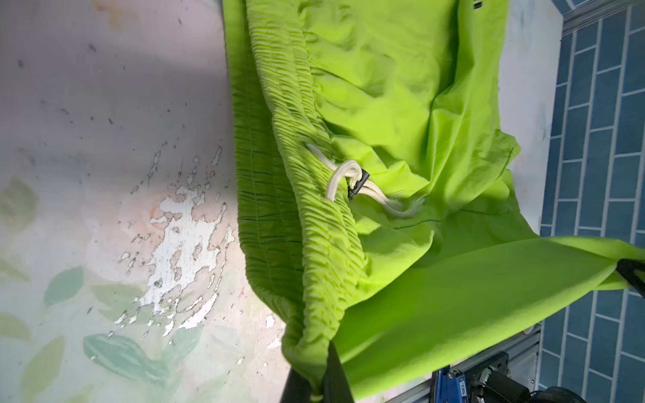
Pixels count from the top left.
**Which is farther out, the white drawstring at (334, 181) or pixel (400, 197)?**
pixel (400, 197)

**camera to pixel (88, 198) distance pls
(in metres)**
approx. 0.155 metres

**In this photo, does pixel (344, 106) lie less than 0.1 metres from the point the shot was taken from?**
no

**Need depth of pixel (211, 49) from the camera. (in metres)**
approx. 0.184 metres

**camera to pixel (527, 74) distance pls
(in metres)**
approx. 0.461 metres

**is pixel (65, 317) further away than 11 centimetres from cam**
yes

